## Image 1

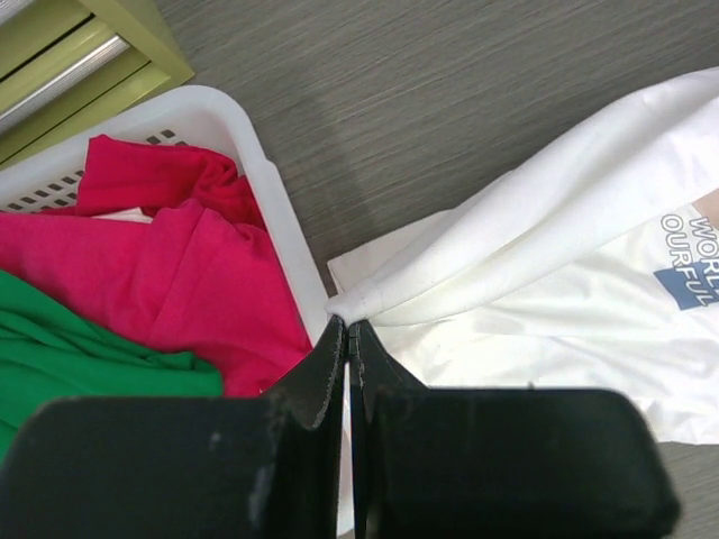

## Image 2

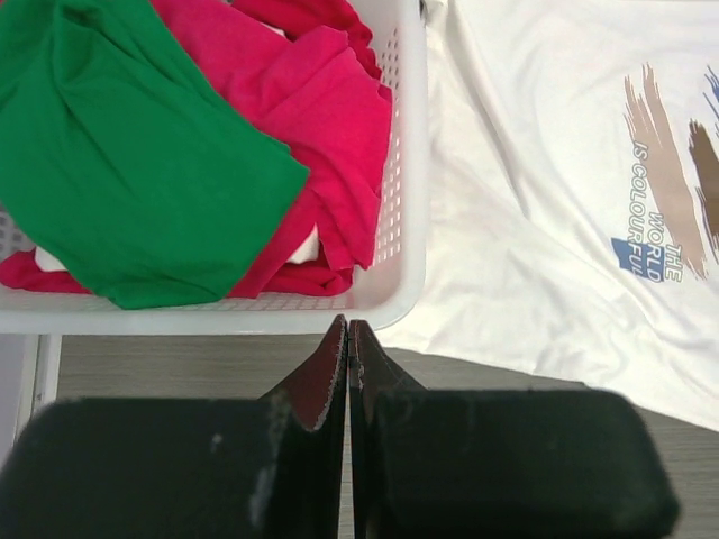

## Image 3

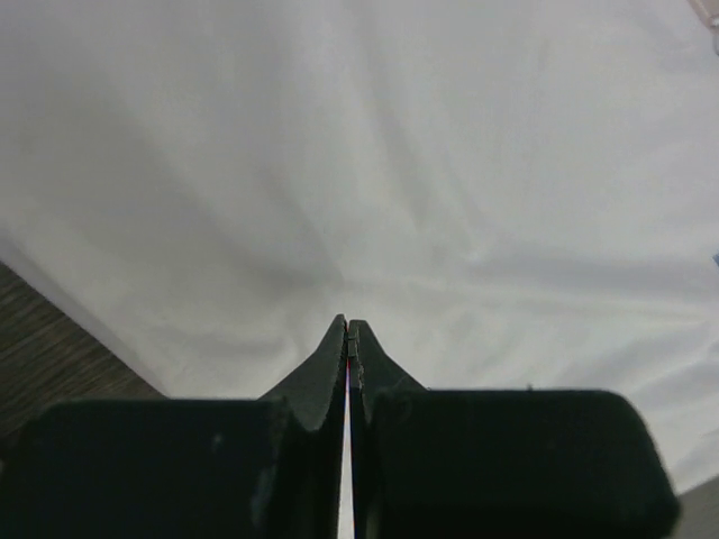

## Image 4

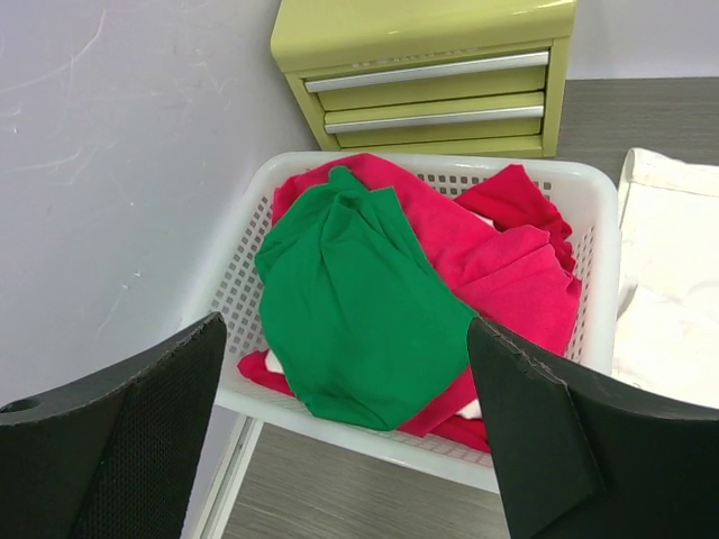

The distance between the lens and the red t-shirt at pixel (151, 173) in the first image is 265 mm.
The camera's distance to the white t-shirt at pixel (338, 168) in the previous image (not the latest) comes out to 147 mm.
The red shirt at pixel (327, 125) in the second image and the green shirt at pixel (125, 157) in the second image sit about 131 mm from each other.
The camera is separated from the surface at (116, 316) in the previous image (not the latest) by 159 mm.
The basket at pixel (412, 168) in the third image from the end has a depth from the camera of 279 mm.
